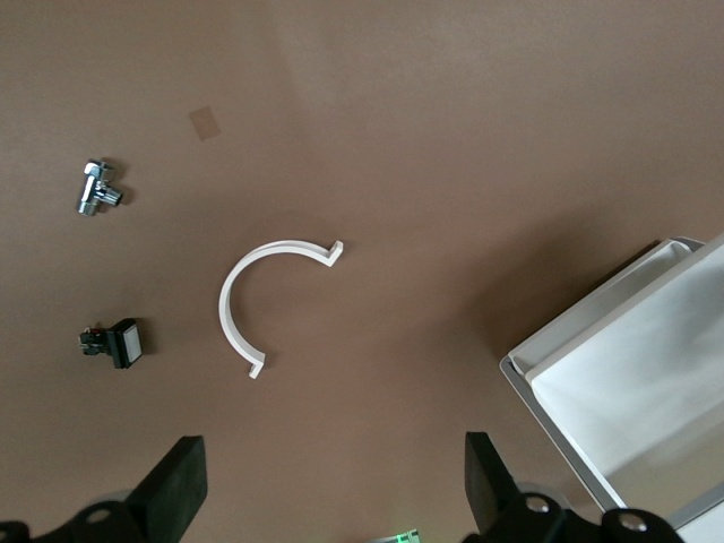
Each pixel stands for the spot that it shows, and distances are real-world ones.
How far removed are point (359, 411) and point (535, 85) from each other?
0.451 meters

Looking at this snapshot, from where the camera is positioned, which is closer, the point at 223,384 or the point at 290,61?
the point at 290,61

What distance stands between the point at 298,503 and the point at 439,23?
0.642 metres

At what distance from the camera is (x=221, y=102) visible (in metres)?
0.448

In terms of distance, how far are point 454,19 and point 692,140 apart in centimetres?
32.3

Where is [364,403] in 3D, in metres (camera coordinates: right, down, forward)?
(-0.001, 0.170, 0.588)

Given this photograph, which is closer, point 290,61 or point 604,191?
point 290,61

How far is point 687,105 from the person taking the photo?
50.1cm

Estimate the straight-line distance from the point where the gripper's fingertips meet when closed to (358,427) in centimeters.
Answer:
45.8

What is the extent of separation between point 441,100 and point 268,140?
191 mm

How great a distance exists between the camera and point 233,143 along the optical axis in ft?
1.517

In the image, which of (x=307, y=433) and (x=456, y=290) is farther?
(x=307, y=433)

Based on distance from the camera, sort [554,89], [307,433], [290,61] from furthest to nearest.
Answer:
[307,433], [554,89], [290,61]

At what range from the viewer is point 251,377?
0.535m

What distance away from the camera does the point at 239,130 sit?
45.9 cm

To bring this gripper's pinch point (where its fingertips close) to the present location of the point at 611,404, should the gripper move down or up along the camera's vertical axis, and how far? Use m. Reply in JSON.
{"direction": "down", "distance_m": 0.068}

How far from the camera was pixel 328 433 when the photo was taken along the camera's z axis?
0.597 meters

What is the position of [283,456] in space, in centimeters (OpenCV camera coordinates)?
(-11.3, 24.8, 60.2)

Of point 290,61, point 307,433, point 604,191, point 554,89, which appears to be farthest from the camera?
point 307,433

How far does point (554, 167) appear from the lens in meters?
0.509

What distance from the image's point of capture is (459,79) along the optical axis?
46.6 cm

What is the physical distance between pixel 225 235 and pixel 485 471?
0.430m

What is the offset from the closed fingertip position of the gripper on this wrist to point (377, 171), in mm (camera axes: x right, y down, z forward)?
(23, -179, 324)

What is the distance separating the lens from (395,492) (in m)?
0.645

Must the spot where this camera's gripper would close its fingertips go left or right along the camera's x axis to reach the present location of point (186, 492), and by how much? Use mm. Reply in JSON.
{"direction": "left", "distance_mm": 45}

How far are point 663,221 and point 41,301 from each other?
2.469 ft

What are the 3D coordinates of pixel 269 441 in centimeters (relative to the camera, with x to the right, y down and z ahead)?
(-13.0, 22.4, 59.1)
